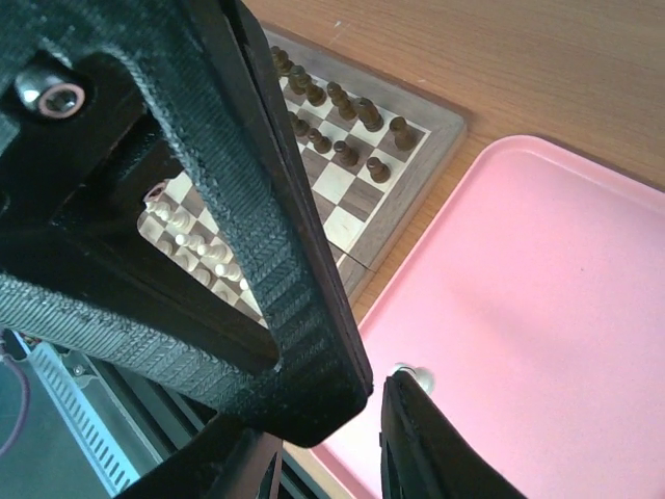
Range to the point at (595, 48) in metres?
Approximately 0.317 meters.
How big is the depth gap between the point at (101, 373) and the point at (241, 70) in metres?
Approximately 0.393 meters.
By how much does the camera's distance to the point at (105, 417) exceed its distance to the point at (136, 285) in metres?
Approximately 0.369 meters.
Which sits closer to the camera, the point at (238, 320) or the point at (593, 63), in this frame?
The point at (238, 320).
